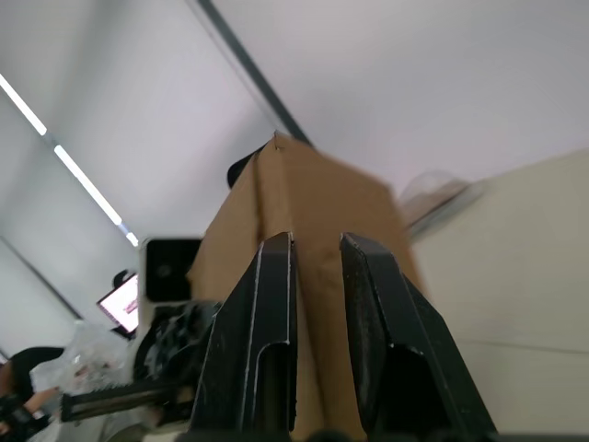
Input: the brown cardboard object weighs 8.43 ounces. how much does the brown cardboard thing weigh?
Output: it weighs 8.43 ounces.
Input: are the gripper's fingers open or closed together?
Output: they're open, with a gap between the tips.
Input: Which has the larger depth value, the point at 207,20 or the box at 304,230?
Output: point at 207,20
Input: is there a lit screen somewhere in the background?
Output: yes, over on the left
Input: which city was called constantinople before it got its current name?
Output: that was istanbul, in turkey.
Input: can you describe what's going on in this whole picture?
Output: it's a tilted view past two black gripper fingers, with a brown cardboard-looking object right behind them. there's a pale ceiling with strips of light up top, and a blurry jumble of equipment, clear plastic and a lit screen on the left. a plain cream surface fills the right side.
